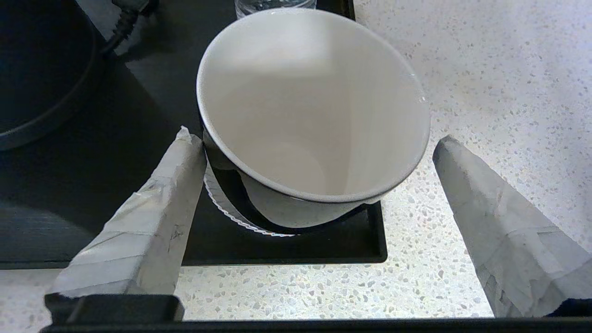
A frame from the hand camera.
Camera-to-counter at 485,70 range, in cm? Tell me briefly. Estimated at 26.0 cm.
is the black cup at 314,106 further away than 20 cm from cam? Nope
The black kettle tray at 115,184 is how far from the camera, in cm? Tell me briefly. Looks like 19.6 cm.
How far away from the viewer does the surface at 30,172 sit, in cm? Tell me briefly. Depth: 19.4 cm.
